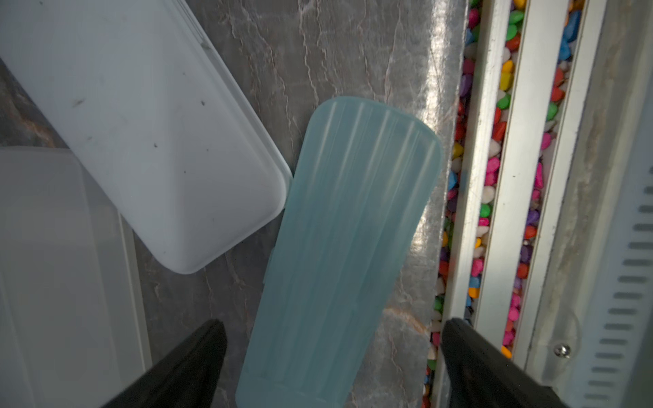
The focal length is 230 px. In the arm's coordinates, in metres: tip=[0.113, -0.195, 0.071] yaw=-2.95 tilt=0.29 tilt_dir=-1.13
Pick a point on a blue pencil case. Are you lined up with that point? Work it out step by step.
Blue pencil case: at (352, 230)
Spot straight below the gripper: (334, 274)
Gap right in the image ≈ 0.010 m
Gap up in the image ≈ 0.027 m
Image right, in the arm's axes = (cos(yaw), sin(yaw)) = (cos(-2.95), sin(-2.95)) = (-0.982, -0.190)
Image up, in the arm's axes = (-sin(yaw), cos(yaw)) = (0.190, -0.982)
Move = gap right × image right + gap up × image up = 0.010 × (-0.982, -0.190) + 0.027 × (0.190, -0.982) = (-0.005, -0.028) m
Goal = tip + move = (0.113, -0.195) + (-0.005, -0.028) = (0.108, -0.223) m
Distance to move = √((-0.005)² + (-0.028)²) = 0.028 m
Lined up (within 0.02 m)? 0.028 ≥ 0.02, so no
